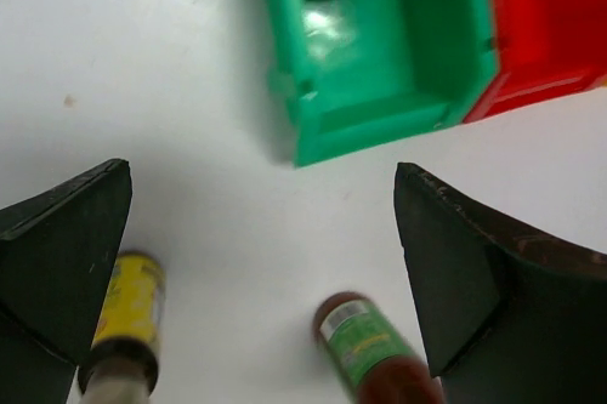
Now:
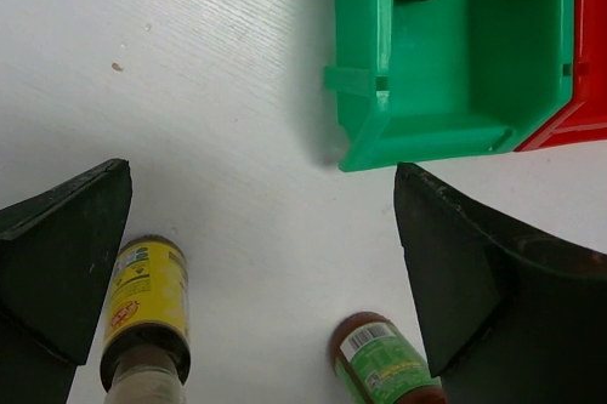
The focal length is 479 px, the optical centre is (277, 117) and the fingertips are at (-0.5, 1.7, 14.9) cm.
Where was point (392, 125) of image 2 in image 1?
[329, 120]
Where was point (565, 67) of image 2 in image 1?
[486, 42]
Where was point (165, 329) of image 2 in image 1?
[131, 341]
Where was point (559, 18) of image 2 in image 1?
out of view
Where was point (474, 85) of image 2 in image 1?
[416, 65]
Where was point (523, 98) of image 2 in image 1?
[457, 75]
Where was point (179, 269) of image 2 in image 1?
[151, 280]
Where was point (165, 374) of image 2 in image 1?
[129, 381]
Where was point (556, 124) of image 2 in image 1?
[493, 94]
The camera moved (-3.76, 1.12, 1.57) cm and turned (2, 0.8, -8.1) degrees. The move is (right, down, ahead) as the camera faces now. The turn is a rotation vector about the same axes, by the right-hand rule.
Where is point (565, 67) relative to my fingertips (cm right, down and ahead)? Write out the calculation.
Match in image 1: (486, 42)
Lens distortion: small
Without the rotation = (486, 42) rotated by (-2, -0.8, 8.1) degrees = (485, 89)
Parallax in x = 485 - 565 = -80 px
Pixels from centre = 485 - 277 = 208 px
Depth = (focal length * move right - pixels from centre * move ahead) / parallax = (479 * (-3.76) - 208 * 1.57) / (-80) = (-1801.04 - 326.56) / (-80) = -2127.6 / (-80) = 26.6 cm
Right of the camera: about 16.2 cm
Down from the camera: about -2.8 cm
Offset = (right, down, depth) - fingertips = (16.2, -2.8, 26.6) - (-0.5, 1.7, 14.9) = (16.7, -4.5, 11.7) cm
Would closing now pinch that exact spot? no
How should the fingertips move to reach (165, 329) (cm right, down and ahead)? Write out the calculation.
Match in image 1: (131, 341)
Lens distortion: small
Without the rotation = (131, 341) rotated by (-2, -0.8, 8.1) degrees = (89, 339)
Parallax in x = 89 - 165 = -76 px
Pixels from centre = 89 - 277 = -188 px
Depth = (focal length * move right - pixels from centre * move ahead) / parallax = (479 * (-3.76) - (-188) * 1.57) / (-76) = (-1801.04 - (-295.16)) / (-76) = -1505.88 / (-76) = 19.8 cm
Right of the camera = (x - centre x) * depth / focal length = (165 - 277) * 19.8 / 479 = -4.6 cm
Down from the camera = (y - centre y) * depth / focal length = (329 - 117) * 19.8 / 479 = 8.8 cm
Offset = (right, down, depth) - fingertips = (-4.6, 8.8, 19.8) - (-0.5, 1.7, 14.9) = (-4.1, 7.1, 4.9) cm
Would closing now pinch that exact spot? no
